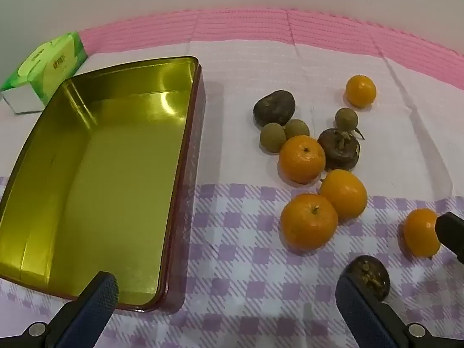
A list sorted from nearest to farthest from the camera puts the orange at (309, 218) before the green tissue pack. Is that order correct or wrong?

correct

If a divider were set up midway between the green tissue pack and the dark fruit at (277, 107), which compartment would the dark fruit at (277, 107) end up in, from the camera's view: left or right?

right

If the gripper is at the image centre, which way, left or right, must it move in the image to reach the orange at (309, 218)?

right

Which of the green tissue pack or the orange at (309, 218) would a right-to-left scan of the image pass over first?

the orange

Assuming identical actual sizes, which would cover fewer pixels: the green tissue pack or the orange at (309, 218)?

the green tissue pack

